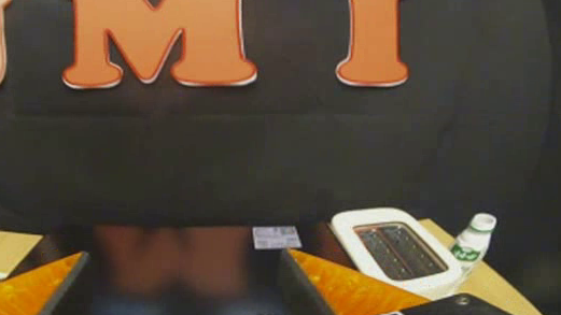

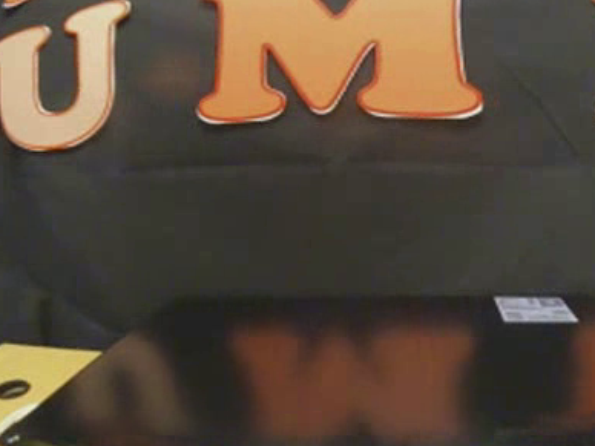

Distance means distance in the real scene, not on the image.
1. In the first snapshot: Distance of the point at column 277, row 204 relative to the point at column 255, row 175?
0.105 meters
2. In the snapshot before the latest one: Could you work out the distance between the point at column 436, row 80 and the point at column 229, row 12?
0.547 meters
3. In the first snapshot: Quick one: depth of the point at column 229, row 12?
0.683 meters
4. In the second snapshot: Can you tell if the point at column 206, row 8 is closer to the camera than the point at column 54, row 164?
yes
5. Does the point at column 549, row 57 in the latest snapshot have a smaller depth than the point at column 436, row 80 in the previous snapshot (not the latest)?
yes
